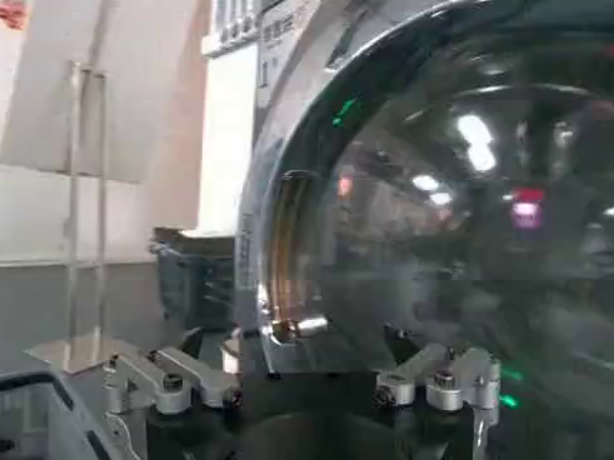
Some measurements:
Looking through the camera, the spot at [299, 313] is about 49cm away.
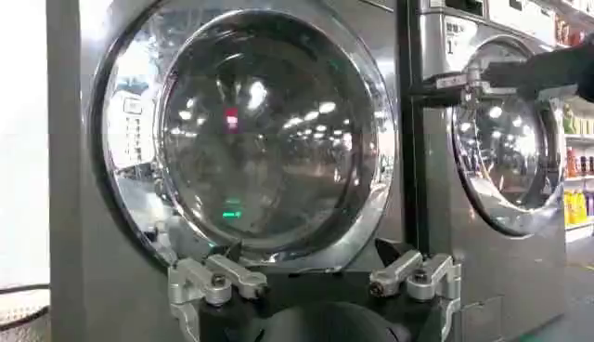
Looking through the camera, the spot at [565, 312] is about 95cm away.
